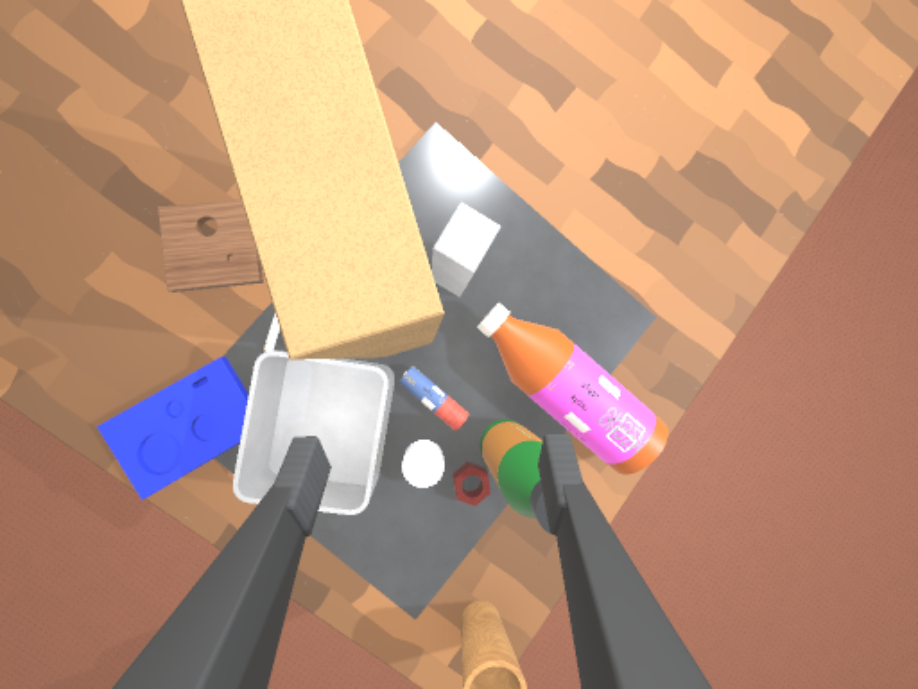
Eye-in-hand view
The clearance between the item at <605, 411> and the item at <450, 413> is 2 inches.
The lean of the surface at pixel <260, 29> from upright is 90 deg.
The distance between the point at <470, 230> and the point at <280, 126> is 6 inches.
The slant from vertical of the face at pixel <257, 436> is 0 deg.
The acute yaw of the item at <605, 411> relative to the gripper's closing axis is 41 deg.
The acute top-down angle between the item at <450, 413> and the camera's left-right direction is 41 deg.
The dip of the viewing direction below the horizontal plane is 85 deg.
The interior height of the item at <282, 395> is 2 inches.
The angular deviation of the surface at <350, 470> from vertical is 90 deg.
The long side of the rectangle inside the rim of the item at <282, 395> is 4 inches.
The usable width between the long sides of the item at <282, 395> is 4 inches.
